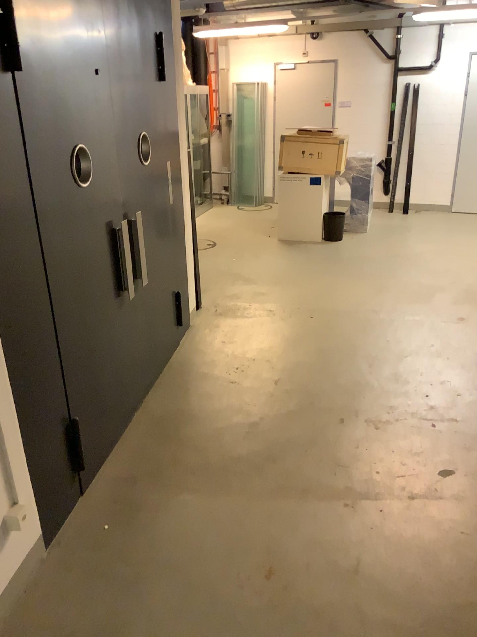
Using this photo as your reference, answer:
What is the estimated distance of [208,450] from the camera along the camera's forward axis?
2.97 meters

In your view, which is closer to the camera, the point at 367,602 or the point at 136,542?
the point at 367,602

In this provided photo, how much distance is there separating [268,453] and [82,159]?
180cm

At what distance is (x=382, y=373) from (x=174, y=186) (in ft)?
6.77

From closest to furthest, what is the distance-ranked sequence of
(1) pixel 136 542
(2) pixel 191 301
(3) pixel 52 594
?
1. (3) pixel 52 594
2. (1) pixel 136 542
3. (2) pixel 191 301

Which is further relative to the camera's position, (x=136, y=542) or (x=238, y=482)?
(x=238, y=482)

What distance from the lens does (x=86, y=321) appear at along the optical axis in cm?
262

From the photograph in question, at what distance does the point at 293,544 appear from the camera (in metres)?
2.32

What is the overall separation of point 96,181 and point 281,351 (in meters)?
2.02

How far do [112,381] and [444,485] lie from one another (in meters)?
1.84

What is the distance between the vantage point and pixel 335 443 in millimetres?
2996

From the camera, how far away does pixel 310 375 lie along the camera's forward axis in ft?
12.2

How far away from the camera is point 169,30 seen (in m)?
3.73

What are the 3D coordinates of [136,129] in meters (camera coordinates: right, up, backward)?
(-0.61, 1.09, -3.17)

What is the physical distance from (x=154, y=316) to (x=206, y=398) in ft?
2.28

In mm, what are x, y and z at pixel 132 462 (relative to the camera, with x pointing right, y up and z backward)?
(-575, -821, -2869)

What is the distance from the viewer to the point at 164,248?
389cm

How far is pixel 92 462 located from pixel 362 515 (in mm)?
1375

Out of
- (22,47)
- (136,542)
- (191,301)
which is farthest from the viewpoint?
(191,301)

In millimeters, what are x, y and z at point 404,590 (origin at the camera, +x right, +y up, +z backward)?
(665, -1102, -2094)

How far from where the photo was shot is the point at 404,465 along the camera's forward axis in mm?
2793

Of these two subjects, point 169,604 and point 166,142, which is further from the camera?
point 166,142

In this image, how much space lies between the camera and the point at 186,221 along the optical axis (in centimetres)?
426
